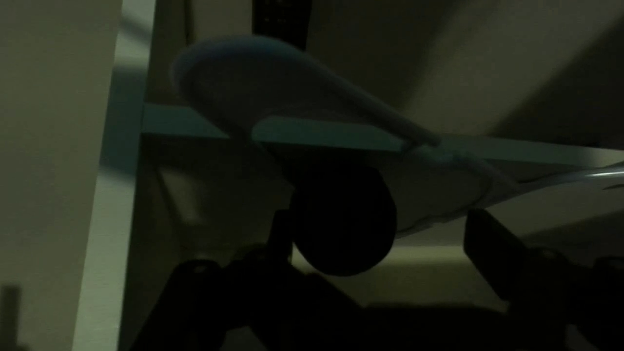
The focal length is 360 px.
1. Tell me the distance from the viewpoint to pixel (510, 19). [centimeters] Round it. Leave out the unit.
35
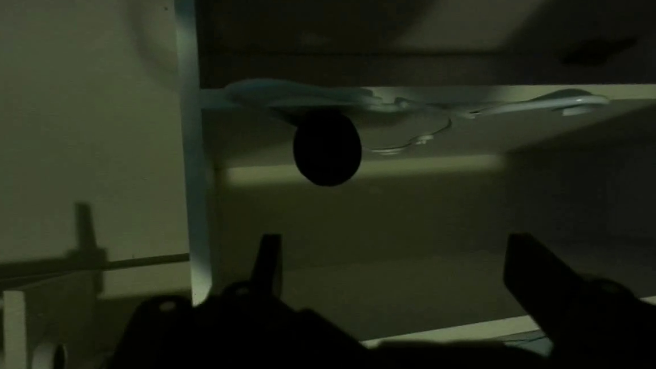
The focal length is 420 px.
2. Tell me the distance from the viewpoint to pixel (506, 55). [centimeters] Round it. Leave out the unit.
78
